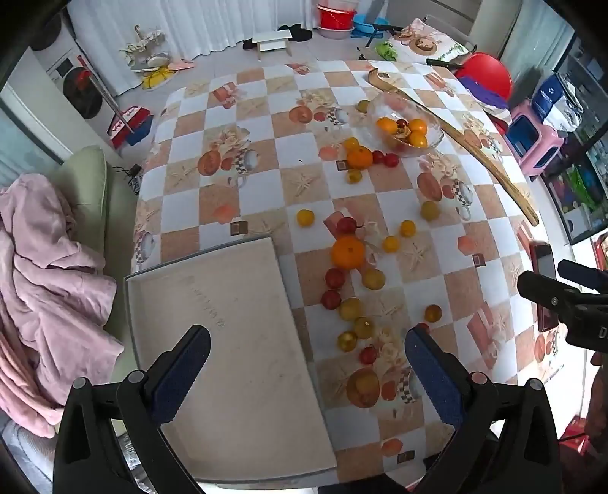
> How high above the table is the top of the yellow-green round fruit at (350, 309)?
2.1cm
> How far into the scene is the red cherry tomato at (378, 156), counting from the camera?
30.9cm
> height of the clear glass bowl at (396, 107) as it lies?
3.7cm
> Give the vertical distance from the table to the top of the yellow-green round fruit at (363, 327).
2.1cm
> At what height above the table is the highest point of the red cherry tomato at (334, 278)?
1.6cm
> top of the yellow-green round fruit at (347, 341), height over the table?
1.7cm
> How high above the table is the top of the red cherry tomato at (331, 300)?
1.7cm
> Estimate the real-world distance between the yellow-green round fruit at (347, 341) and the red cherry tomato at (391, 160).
25.8cm
